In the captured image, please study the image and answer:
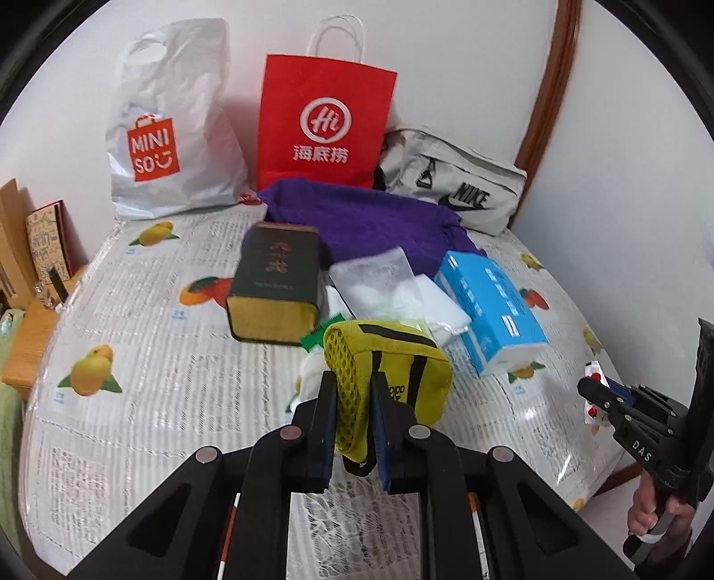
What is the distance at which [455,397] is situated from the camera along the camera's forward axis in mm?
251

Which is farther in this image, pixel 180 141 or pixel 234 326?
pixel 180 141

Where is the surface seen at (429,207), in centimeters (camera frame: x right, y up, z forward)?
(15.3, 20.4, 50.1)

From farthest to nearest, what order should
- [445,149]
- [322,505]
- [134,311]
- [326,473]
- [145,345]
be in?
1. [445,149]
2. [134,311]
3. [145,345]
4. [322,505]
5. [326,473]

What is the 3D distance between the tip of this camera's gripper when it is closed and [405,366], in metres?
0.031

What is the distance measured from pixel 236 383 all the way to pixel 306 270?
11.9 cm

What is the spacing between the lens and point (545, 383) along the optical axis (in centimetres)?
28.2

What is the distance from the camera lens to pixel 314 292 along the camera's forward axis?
22.8 cm

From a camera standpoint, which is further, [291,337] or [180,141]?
[180,141]

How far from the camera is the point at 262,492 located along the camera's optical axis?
0.050m

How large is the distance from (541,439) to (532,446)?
0.063 ft

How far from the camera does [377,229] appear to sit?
43.9 centimetres

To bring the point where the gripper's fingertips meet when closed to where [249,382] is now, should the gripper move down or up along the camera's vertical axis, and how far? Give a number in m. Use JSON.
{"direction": "down", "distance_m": 0.029}

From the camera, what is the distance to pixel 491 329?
0.836 feet

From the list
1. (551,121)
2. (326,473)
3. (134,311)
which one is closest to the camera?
(326,473)

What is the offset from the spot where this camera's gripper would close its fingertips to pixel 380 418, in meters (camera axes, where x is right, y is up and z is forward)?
(0.009, 0.000, -0.047)

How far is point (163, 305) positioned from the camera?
0.831 feet

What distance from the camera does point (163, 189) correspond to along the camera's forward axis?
1.037ft

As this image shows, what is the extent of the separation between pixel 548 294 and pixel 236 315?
544 mm

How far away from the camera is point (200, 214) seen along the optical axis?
389mm

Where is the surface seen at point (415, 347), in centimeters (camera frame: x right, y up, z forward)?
(3.6, -2.1, 15.2)

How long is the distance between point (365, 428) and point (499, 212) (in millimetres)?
594

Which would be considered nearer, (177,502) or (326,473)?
(177,502)

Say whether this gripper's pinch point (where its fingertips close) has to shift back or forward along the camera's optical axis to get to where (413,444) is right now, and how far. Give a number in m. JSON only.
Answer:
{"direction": "back", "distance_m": 0.062}

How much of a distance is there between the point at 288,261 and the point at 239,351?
96 millimetres

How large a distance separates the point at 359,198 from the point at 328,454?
0.478m

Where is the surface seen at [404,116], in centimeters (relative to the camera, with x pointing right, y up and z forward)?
(11.8, 44.2, 50.4)
